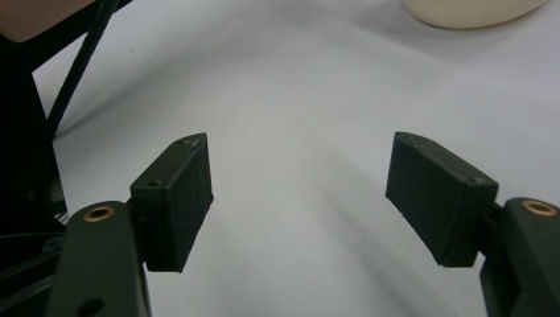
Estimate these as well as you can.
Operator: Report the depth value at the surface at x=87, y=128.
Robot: It's roughly 0.298 m from the lens.
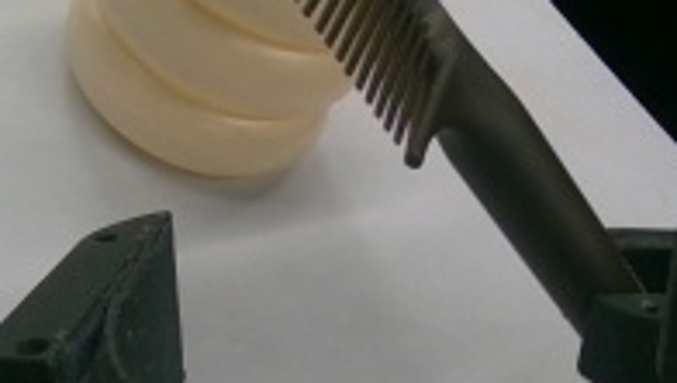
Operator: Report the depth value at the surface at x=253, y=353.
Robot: It's roughly 0.241 m from the lens.
